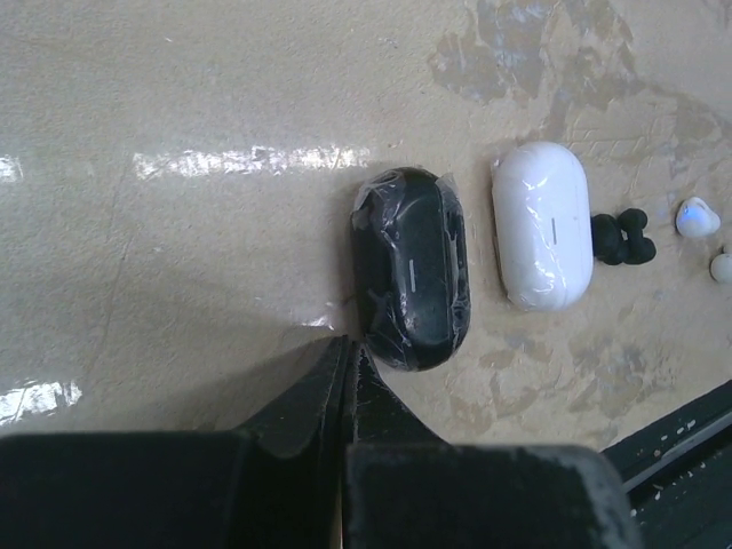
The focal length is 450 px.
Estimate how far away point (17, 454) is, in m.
0.03
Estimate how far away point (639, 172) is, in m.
0.23
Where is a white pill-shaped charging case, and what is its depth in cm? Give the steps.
Position in the image: (540, 182)
Edge pixels: (535, 142), (551, 310)
Span in the image = √((551 − 535)² + (310 − 142)²) = 169 px
True span ≈ 6.6 cm
Distance from the camera = focal length × true span ÷ span in the image = 450 × 6.6 ÷ 169 = 17.6 cm
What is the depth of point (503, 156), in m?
0.18
